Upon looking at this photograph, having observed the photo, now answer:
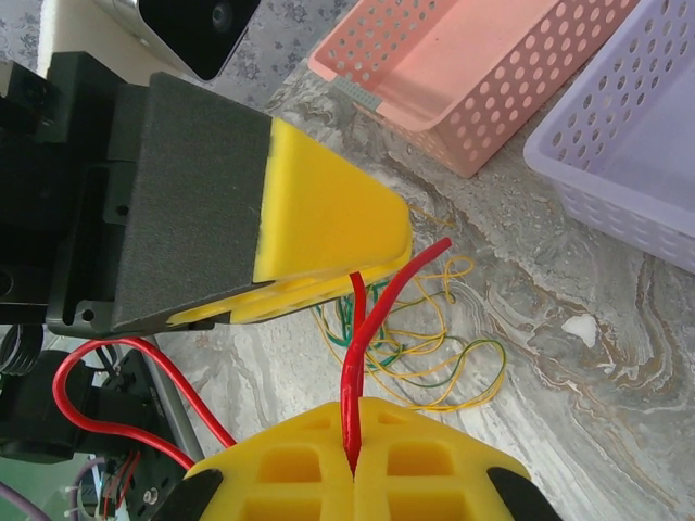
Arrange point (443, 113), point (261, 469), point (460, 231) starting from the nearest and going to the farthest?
point (261, 469) < point (443, 113) < point (460, 231)

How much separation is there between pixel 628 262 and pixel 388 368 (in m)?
0.180

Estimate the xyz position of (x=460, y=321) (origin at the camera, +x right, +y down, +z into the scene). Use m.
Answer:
(0.083, 0.045, 0.313)

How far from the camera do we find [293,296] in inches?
4.49

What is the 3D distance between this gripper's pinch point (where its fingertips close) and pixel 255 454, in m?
0.029

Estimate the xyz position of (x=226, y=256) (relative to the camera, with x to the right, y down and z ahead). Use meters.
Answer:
(-0.025, -0.001, 0.087)

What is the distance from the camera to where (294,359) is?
0.384 metres

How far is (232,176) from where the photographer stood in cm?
8.9

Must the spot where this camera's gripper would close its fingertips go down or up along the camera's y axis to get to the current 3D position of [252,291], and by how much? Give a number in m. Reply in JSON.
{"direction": "up", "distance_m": 0.029}

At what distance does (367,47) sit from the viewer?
453mm

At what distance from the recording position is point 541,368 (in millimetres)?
270

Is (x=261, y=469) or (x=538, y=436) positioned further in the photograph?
(x=538, y=436)

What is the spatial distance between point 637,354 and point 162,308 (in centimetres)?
26.4

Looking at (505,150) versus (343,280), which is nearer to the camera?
(343,280)

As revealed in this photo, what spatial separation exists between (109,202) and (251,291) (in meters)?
0.043

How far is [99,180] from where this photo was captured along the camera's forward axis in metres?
0.104

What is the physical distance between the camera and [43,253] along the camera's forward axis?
4.07 inches

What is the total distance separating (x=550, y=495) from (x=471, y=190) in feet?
0.746

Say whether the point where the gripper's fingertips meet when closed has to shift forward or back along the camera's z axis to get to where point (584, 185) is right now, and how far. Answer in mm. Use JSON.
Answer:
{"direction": "forward", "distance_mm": 127}

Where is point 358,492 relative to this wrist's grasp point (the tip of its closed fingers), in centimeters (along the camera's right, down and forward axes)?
(0.0, -0.3, -3.5)

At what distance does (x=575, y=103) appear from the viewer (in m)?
0.249

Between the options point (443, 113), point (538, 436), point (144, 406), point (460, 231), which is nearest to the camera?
point (538, 436)

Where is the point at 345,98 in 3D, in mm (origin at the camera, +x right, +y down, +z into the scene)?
(-4, -199, 516)

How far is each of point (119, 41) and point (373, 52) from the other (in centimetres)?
37.5

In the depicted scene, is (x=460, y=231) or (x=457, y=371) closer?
(x=457, y=371)

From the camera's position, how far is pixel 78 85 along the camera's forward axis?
0.099m

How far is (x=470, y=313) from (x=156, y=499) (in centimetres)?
33.4
